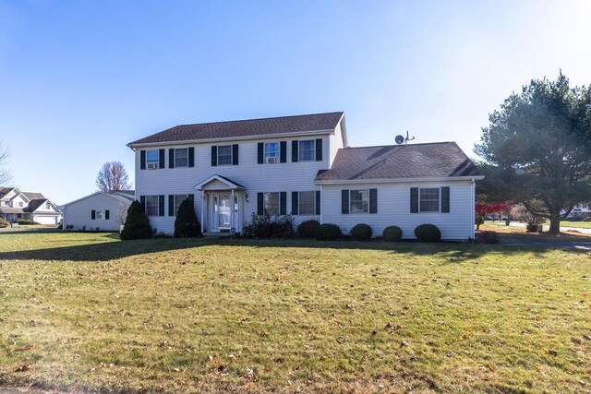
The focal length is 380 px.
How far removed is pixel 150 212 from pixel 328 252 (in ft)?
44.7

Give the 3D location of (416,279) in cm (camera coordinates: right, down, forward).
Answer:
(265, 179, 821)

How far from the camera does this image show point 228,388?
3.63m

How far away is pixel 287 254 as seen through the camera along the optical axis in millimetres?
12609

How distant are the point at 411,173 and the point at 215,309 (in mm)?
14046

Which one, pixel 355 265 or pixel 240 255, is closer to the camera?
pixel 355 265

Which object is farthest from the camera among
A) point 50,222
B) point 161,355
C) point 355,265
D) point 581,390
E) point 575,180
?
point 50,222

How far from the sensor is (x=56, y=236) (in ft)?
80.2

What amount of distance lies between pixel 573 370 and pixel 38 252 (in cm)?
1579

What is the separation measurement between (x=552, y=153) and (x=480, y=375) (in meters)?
23.6

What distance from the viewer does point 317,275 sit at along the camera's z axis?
8.78 meters

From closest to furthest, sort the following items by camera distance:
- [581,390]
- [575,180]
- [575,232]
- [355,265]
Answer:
[581,390], [355,265], [575,180], [575,232]

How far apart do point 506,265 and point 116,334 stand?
977cm

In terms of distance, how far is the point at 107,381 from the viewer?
3781mm

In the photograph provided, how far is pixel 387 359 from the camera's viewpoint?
4.16 meters

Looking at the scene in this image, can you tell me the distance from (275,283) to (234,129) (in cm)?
1585

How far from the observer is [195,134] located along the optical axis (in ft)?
74.5

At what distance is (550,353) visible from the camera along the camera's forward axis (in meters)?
4.29

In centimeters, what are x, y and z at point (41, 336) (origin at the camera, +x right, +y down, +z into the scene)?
(-331, 182, 490)

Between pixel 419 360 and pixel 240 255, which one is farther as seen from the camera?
pixel 240 255

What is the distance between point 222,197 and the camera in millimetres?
21375

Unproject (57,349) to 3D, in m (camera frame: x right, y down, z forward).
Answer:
(-2.85, 1.83, 4.52)
